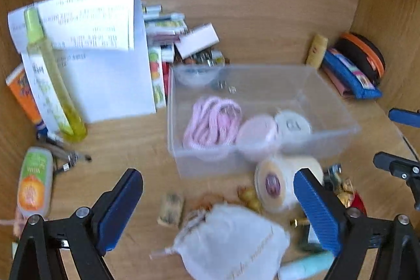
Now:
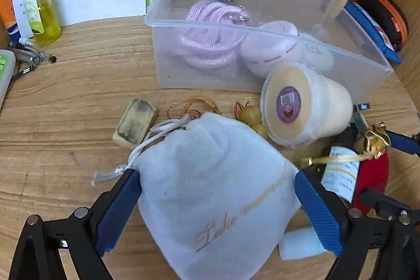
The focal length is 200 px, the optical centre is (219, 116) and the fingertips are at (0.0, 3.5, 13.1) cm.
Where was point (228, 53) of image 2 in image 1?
[228, 149]
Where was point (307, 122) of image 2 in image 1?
[284, 198]
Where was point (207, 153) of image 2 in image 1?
[222, 232]
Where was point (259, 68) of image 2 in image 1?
[251, 157]
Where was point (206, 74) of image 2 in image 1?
[214, 166]
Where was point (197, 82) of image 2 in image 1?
[209, 172]
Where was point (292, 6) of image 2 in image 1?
[275, 82]
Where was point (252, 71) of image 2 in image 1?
[246, 160]
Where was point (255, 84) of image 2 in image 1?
[250, 169]
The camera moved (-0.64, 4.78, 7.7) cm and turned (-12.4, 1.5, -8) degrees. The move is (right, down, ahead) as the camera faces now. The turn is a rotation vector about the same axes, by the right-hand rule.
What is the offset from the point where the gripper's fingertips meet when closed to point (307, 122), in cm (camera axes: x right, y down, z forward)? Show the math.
In image 1: (284, 198)
Lens distortion: large, but it mostly cancels out here
Without the rotation = (284, 198) rotated by (12.4, -1.5, 8) degrees = (266, 158)
Shift in x = 266 − 307 = -41 px
Pixels from centre = 266 − 219 = 47 px
Depth = (focal length × move right − pixels from centre × move ahead) / shift = (200 × (-0.64) − 47 × 7.7) / (-41) = (-128 − 361.9) / (-41) = -489.9 / (-41) = 11.9 cm
Right of the camera ≈ 5.7 cm
Down from the camera ≈ 0.4 cm
From the fingertips = (right, down, depth) − fingertips = (5.7, 0.4, 11.9) − (0.0, 3.5, 13.1) = (5.7, -3.1, -1.2) cm
Between the fingers? no
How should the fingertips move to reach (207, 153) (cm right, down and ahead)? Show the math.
In image 1: (222, 232)
Lens distortion: too large to triangulate
Depth ≈ 11.3 cm
Right of the camera = (x − centre x) × depth / focal length = (207 − 219) × 11.3 / 200 = -0.7 cm
Down from the camera = (y − centre y) × depth / focal length = (153 − 116) × 11.3 / 200 = 2.1 cm
From the fingertips = (right, down, depth) − fingertips = (-0.7, 2.1, 11.3) − (0.0, 3.5, 13.1) = (-0.7, -1.4, -1.8) cm
Between the fingers? maybe
